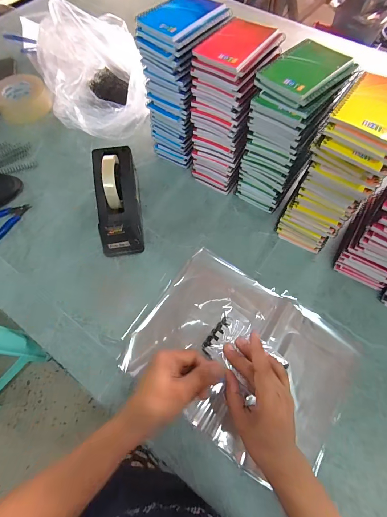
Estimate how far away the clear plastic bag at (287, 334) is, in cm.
45.5
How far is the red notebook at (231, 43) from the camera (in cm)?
43.5
